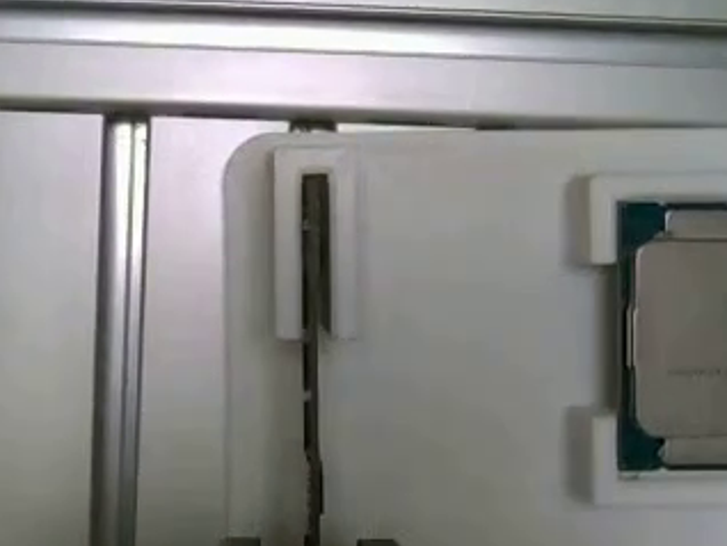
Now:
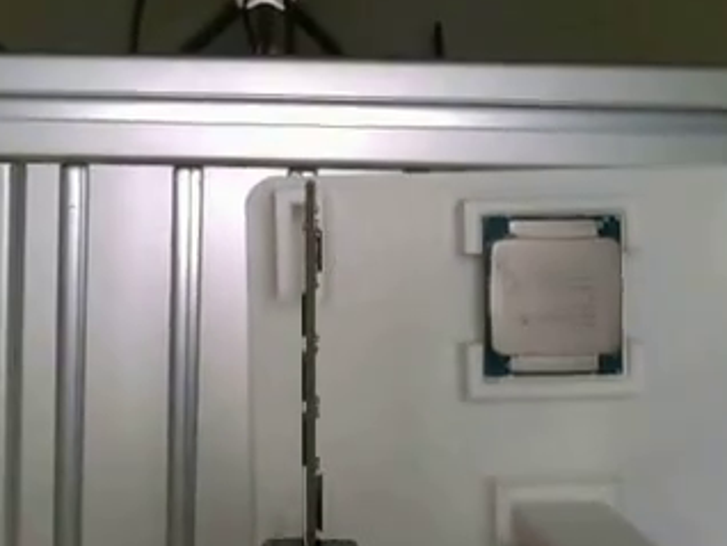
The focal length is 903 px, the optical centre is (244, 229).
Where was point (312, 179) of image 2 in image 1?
[333, 137]
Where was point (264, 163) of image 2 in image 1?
[251, 112]
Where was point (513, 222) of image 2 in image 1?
[670, 213]
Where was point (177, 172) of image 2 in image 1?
[110, 125]
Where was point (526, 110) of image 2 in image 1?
[677, 35]
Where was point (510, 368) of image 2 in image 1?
[663, 459]
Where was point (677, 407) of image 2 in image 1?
out of view
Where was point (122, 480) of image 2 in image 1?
out of view
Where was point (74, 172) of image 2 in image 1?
out of view
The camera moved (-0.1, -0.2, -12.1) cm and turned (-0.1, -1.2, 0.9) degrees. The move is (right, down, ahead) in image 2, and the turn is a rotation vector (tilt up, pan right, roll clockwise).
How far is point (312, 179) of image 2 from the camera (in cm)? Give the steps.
In image 1: (333, 137)
Lens distortion: small
With the camera's turn undone = (333, 137) rotated by (0.1, 1.2, -0.9) degrees = (351, 134)
Parallax in y = 134 − 179 = -45 px
Pixels from centre = 134 − 229 = -95 px
Depth = (focal length × move down − pixels from centre × move ahead) ÷ parallax = (903 × (-0.2) − (-95) × (-12.1)) ÷ (-45) = (-180.6 − 1149.5) ÷ (-45) = -1330.1 ÷ (-45) = 29.6 cm
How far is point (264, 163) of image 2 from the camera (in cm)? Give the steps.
In image 1: (251, 112)
Lens distortion: small
With the camera's turn undone = (251, 112) rotated by (0.1, 1.2, -0.9) degrees = (268, 110)
Parallax in y = 110 − 163 = -53 px
Pixels from centre = 110 − 229 = -119 px
Depth = (focal length × move down − pixels from centre × move ahead) ÷ parallax = (903 × (-0.2) − (-119) × (-12.1)) ÷ (-53) = (-180.6 − 1439.9) ÷ (-53) = -1620.5 ÷ (-53) = 30.6 cm
